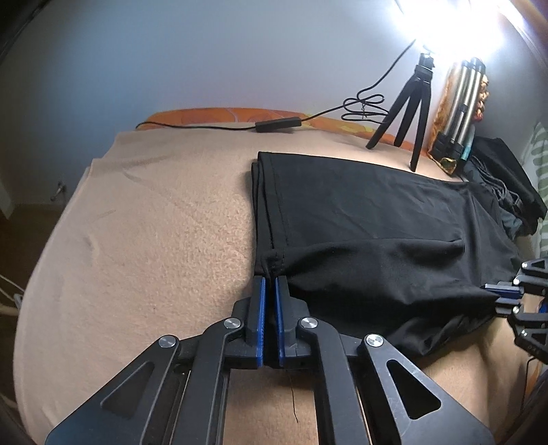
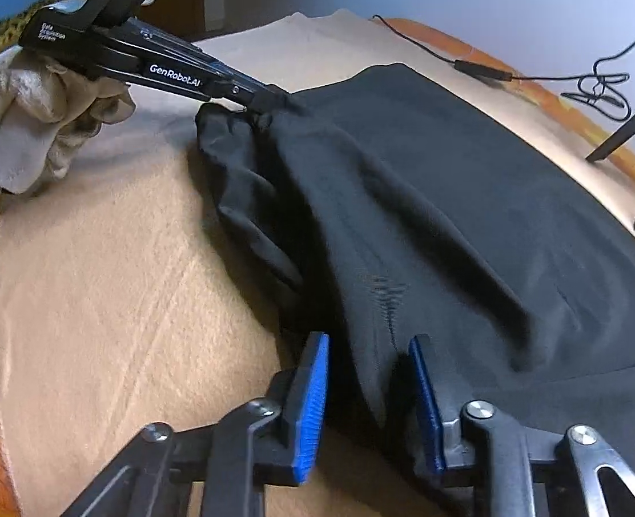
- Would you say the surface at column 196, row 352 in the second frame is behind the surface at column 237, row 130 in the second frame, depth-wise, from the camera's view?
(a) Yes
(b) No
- b
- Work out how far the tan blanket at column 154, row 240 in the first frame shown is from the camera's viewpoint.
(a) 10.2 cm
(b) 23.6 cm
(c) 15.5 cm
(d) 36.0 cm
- c
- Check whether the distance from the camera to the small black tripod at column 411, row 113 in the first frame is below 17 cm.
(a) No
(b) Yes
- a
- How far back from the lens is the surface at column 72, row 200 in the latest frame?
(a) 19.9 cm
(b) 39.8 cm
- a
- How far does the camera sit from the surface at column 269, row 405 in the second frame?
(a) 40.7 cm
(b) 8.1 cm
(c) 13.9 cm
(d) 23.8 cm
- b
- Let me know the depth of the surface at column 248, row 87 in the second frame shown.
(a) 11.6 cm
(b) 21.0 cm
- b
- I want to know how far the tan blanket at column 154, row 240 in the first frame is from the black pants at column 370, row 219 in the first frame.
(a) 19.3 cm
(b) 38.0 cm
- a
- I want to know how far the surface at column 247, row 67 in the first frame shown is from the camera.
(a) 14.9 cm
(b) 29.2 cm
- b
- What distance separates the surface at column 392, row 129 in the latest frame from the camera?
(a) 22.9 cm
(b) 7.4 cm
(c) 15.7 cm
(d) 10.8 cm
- a
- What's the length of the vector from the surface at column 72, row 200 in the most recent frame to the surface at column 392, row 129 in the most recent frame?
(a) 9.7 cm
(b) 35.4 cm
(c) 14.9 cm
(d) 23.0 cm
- d
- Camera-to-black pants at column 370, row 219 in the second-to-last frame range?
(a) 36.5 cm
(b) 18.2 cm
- b
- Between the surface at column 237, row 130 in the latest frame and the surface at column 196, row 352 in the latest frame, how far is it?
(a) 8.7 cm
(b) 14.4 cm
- b
